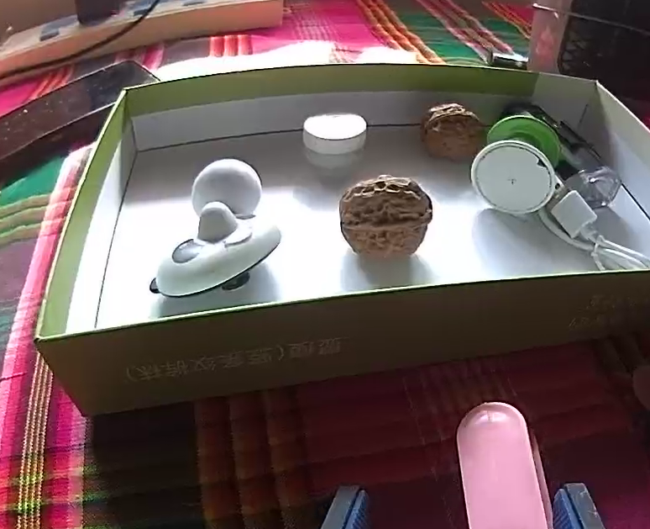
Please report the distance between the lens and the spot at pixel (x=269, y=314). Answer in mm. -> 123 millimetres
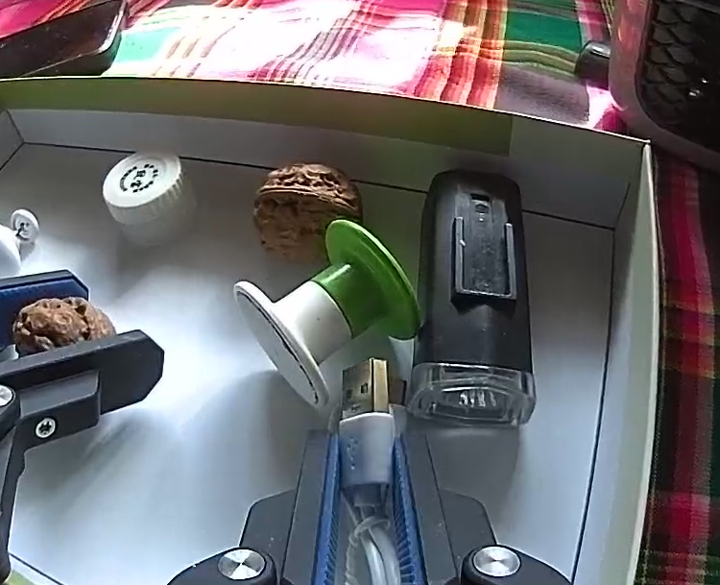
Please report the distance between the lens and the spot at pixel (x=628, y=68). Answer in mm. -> 171 millimetres
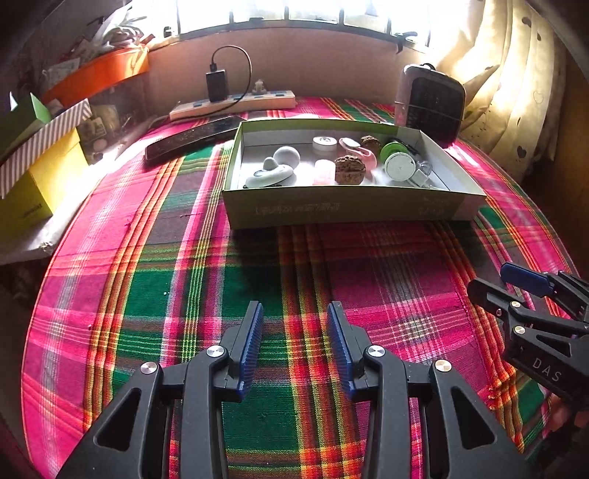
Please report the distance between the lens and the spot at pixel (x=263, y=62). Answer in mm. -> 419 millimetres
